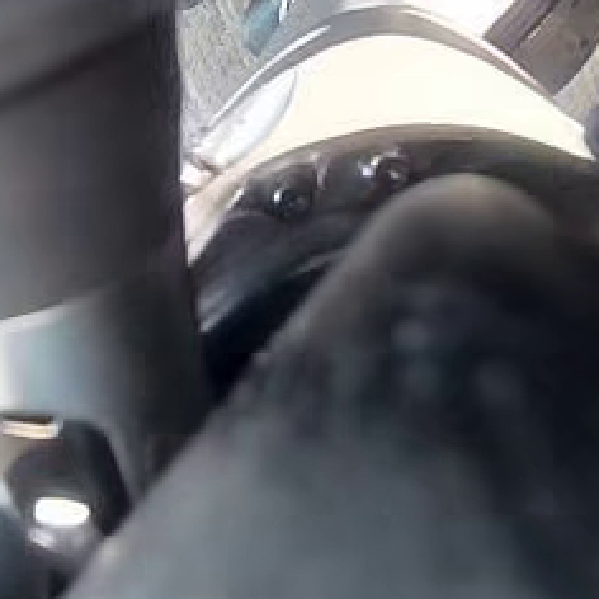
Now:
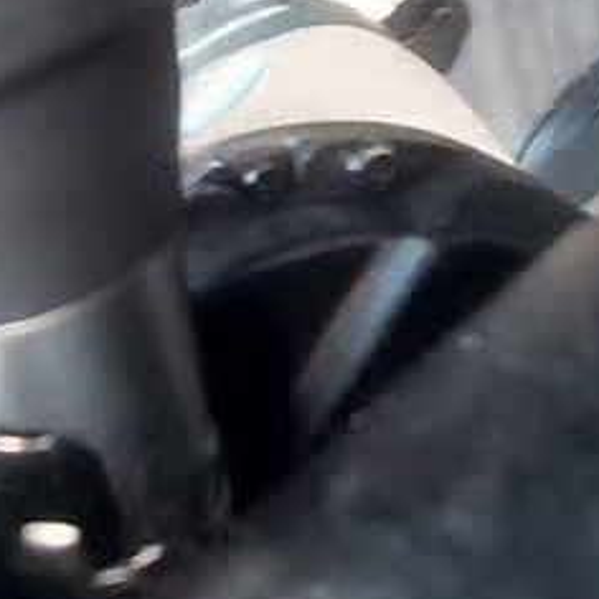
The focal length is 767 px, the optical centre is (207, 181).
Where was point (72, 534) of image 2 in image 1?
moved
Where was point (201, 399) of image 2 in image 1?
on the gripper
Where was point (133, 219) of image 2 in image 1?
on the gripper
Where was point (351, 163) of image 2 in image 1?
moved
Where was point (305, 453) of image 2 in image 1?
on the gripper
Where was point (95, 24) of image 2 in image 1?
on the gripper
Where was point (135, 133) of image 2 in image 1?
on the gripper
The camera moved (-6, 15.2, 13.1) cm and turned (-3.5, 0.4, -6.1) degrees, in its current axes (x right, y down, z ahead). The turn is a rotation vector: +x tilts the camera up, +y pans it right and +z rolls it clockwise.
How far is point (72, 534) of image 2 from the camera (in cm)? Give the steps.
In image 1: it moved, so can't triangulate
Estimated depth ≈ 7.0 cm
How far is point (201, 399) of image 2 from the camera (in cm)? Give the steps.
In image 1: it moves with the camera, so can't triangulate
Estimated depth ≈ 7.5 cm
